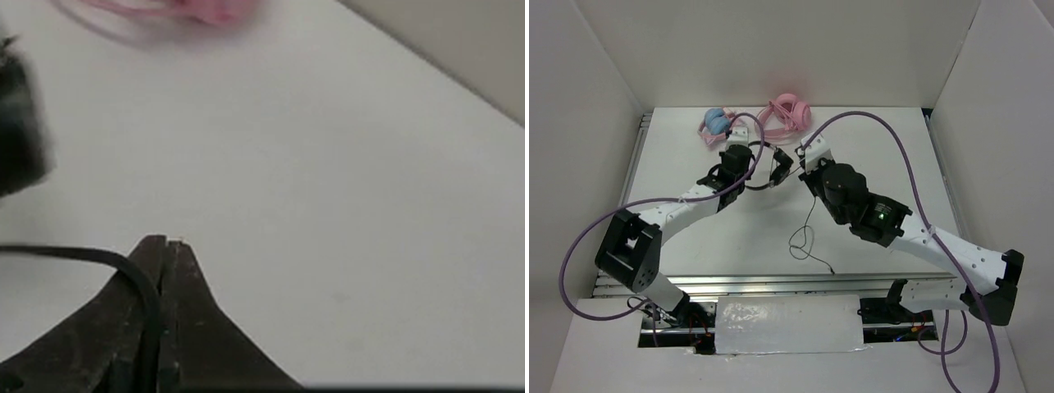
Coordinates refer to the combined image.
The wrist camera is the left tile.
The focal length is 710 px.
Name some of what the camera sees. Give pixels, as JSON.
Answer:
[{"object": "cable", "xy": [55, 251]}]

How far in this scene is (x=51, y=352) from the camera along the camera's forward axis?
0.085m

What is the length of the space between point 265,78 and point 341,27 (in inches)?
4.74

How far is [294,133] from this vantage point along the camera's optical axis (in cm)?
61.6

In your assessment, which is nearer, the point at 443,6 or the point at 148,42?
the point at 148,42

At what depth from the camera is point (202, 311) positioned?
4.06 inches

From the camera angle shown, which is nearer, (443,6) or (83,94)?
(83,94)

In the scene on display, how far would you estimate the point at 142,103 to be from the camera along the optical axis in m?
0.556

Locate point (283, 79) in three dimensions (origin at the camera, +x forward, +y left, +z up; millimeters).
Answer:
(636, -17, 105)

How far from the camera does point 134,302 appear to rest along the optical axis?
10.5 cm

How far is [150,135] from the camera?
54.7cm

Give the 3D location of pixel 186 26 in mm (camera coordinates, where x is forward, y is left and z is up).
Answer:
(609, 67, 149)

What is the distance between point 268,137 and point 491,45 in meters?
0.251

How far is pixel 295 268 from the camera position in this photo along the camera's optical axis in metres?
0.562

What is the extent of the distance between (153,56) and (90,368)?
1.712 feet

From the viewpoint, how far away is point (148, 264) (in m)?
0.129

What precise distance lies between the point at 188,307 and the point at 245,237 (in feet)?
1.469

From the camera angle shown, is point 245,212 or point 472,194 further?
point 472,194
